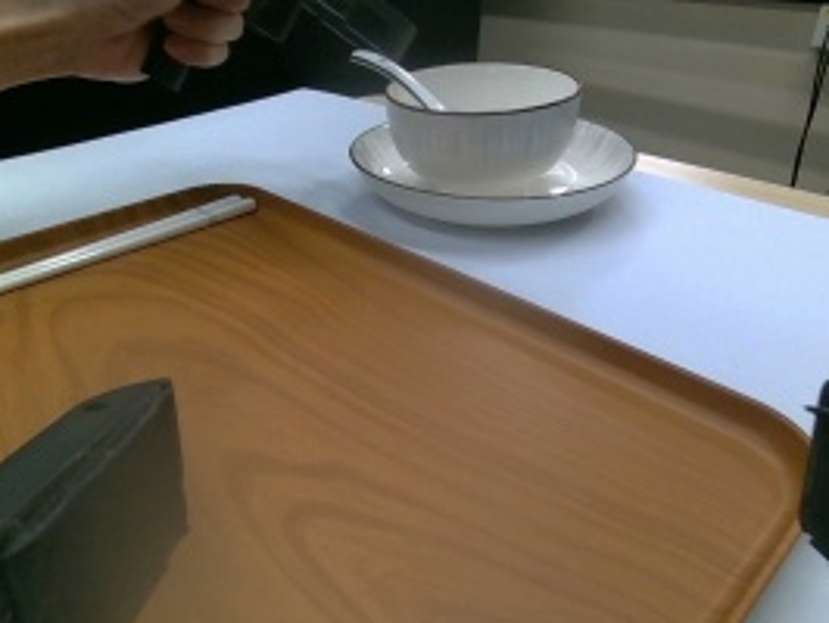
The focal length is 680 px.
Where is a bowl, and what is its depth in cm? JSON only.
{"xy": [493, 138], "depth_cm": 36.0}
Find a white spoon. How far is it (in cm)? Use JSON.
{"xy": [381, 63], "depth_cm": 39.6}
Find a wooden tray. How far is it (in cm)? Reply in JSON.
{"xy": [481, 552], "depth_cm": 20.2}
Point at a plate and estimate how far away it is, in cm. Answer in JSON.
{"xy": [540, 197], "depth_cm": 36.3}
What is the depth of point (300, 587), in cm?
19.3
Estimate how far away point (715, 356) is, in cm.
29.1
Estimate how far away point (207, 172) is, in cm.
48.4
